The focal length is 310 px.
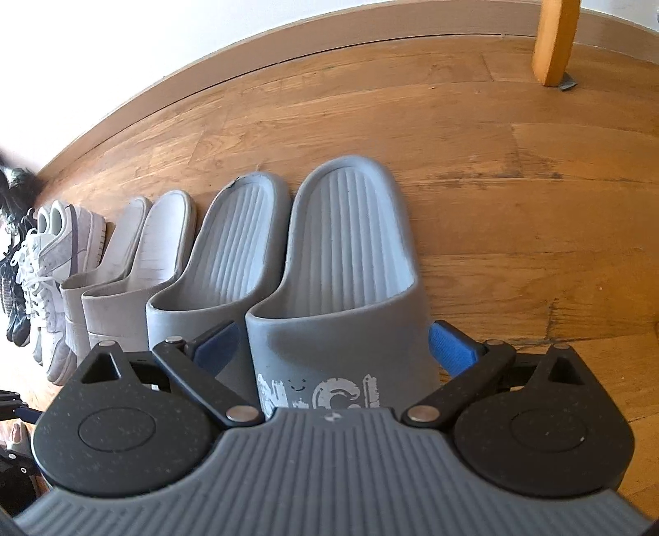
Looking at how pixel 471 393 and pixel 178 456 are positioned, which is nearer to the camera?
pixel 178 456

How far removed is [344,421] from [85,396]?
67 millimetres

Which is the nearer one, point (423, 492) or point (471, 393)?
point (423, 492)

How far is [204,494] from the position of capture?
0.131 feet

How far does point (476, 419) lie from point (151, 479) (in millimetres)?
68

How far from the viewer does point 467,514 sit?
0.036 metres

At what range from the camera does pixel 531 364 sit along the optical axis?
8.0 centimetres

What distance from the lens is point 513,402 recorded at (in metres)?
0.061

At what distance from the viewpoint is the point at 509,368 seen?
8.1cm

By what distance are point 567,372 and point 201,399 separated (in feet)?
0.350

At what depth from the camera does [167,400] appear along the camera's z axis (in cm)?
6.2

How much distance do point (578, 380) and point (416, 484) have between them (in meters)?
0.063

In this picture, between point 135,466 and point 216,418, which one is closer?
point 135,466

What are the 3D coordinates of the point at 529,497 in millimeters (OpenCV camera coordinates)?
(35, 40, 36)

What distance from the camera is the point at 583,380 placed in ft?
0.213

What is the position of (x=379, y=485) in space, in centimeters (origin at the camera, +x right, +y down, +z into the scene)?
(0.8, 3.7, 4.5)

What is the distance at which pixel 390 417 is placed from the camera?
0.062 m
